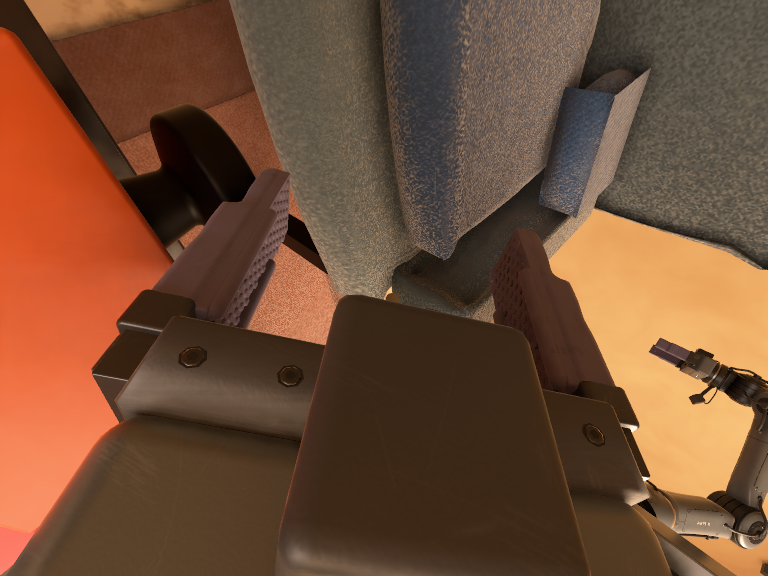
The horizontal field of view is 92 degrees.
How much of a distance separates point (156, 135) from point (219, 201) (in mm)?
37

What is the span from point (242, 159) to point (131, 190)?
0.041 meters

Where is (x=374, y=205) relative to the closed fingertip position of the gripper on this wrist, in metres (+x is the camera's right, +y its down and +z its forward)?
(-0.024, -0.130, 0.537)

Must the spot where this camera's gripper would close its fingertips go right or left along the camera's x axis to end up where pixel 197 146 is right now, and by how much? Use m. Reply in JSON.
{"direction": "left", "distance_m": 0.071}

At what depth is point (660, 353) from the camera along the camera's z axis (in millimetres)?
1109

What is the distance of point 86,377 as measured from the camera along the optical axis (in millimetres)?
118

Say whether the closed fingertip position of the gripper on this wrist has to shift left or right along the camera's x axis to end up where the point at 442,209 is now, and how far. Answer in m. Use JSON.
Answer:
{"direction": "right", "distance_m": 0.097}

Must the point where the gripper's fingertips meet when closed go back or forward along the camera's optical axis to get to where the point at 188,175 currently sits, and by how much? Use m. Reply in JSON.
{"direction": "back", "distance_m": 0.020}

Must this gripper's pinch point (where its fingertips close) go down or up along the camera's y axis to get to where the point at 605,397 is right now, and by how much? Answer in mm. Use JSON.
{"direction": "down", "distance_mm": 53}

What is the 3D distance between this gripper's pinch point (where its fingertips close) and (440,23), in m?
0.425

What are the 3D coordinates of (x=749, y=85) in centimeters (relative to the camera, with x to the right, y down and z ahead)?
(67.8, -37.6, 68.3)

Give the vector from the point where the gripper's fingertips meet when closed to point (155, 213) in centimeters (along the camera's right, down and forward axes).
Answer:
(-9.0, -0.2, -2.1)

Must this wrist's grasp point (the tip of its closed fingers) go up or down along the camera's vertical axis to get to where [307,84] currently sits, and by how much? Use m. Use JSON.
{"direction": "up", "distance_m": 0.254}

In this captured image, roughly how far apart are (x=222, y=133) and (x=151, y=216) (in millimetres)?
40

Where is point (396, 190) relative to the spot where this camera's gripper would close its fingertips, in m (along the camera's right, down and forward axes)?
(0.018, -0.165, 0.563)

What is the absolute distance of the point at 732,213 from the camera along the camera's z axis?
2.758ft

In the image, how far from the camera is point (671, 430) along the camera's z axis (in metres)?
2.412

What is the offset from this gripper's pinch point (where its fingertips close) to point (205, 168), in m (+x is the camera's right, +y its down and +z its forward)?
(-0.069, -0.017, -0.026)

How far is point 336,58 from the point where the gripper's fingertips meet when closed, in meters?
0.454

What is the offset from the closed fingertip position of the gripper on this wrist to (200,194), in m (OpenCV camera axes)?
(-0.075, -0.010, -0.017)
